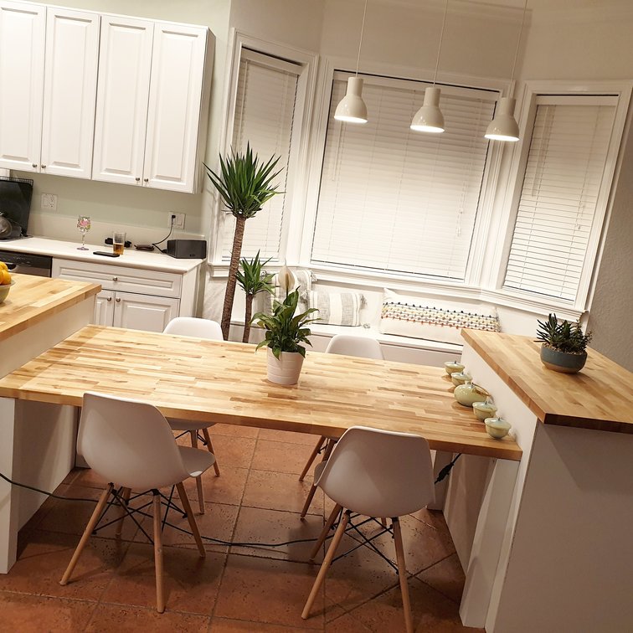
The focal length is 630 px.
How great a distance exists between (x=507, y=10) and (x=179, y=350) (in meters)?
3.95

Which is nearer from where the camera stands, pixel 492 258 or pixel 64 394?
pixel 64 394

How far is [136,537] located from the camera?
9.16 ft

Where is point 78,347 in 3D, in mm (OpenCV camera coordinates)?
(-1092, 144, 2881)

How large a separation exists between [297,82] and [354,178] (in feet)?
3.04

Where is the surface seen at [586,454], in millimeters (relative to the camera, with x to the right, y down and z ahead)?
(959, 489, 2232)

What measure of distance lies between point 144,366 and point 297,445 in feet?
5.01

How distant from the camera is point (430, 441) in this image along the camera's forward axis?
2316mm

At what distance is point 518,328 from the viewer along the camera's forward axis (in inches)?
210

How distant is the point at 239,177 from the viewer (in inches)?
179

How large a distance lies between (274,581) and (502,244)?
3743mm

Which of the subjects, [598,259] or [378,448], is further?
[598,259]

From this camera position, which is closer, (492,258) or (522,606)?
(522,606)

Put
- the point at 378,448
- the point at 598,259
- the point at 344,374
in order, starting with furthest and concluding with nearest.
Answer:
the point at 598,259 → the point at 344,374 → the point at 378,448

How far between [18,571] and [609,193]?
4.58m

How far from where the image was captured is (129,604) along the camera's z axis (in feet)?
7.77

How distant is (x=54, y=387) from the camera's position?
2.37 m

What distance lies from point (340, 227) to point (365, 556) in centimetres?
330

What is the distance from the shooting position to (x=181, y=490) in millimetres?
2531

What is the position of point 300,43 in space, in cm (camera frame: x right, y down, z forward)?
(-13, -218, 502)

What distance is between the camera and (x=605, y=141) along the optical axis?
484 centimetres

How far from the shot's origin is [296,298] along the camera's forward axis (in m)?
2.69

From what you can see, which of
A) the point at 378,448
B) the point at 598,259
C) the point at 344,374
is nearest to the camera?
the point at 378,448
